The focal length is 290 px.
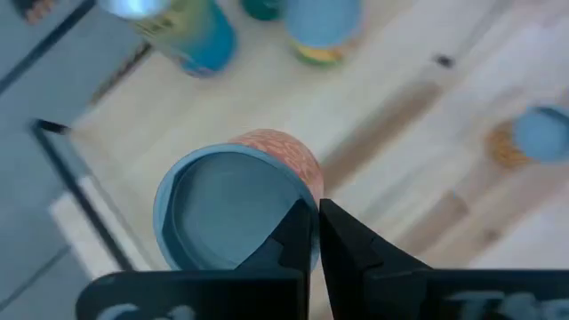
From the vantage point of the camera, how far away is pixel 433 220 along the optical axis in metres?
0.364

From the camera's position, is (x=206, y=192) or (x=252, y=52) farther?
(x=252, y=52)

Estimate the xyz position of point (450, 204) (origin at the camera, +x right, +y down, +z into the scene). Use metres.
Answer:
(0.207, 0.053, 0.363)

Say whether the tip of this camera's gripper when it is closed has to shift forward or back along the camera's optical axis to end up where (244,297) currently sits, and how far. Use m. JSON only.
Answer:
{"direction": "back", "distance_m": 0.073}

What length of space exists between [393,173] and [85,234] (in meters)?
0.454

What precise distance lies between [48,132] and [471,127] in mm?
494

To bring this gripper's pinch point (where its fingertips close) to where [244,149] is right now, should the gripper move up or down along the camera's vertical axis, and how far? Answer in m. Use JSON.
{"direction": "up", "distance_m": 0.024}

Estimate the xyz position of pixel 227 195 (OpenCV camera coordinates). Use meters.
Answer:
(-0.024, 0.013, 0.117)

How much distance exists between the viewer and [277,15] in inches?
10.58

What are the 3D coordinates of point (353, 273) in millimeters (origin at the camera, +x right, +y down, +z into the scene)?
(15, 25, 66)

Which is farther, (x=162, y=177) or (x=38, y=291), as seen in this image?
(x=38, y=291)

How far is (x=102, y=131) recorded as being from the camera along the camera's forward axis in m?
0.285

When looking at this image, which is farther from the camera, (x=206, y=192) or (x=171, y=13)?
(x=171, y=13)

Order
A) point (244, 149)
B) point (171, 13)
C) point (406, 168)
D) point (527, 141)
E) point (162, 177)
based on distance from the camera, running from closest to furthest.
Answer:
point (244, 149) < point (171, 13) < point (162, 177) < point (527, 141) < point (406, 168)

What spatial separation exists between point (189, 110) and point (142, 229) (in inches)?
4.70

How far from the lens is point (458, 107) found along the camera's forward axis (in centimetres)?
37.7

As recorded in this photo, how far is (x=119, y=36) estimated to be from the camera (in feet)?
4.617

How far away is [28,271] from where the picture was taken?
1.325 meters

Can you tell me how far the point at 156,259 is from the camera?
15.26 inches

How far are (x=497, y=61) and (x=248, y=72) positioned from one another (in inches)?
13.20

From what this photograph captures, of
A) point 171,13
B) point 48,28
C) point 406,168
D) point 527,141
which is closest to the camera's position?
point 171,13

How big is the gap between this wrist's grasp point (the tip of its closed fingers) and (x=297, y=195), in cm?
1.0

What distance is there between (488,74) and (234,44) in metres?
0.332

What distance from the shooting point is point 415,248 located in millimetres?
363

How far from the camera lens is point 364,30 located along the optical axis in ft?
0.845

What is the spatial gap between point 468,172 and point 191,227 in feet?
1.201

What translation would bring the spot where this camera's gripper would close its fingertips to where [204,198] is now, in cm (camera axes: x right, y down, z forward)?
(-4.4, -0.5, 0.8)
